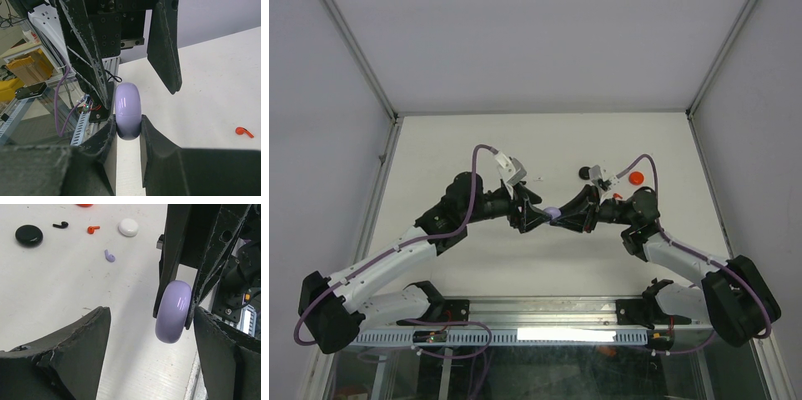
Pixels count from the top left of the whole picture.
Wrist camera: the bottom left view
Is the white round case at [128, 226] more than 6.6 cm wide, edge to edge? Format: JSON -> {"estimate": false}
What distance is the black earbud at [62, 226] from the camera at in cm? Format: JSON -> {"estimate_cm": 45.0}
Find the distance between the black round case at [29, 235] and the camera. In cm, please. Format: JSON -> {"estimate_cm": 40.1}
